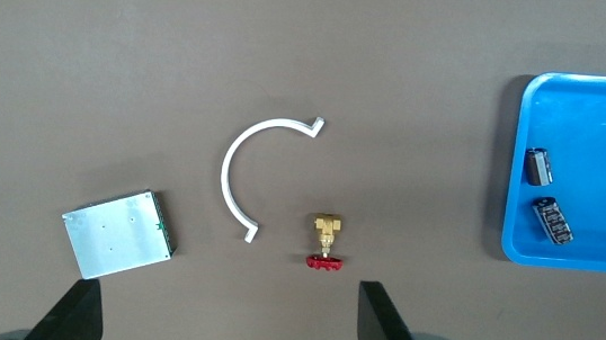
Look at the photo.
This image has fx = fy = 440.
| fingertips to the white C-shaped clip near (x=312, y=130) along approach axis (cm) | 43 |
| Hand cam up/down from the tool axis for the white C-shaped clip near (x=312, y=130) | up |
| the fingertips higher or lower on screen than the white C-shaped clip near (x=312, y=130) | lower |
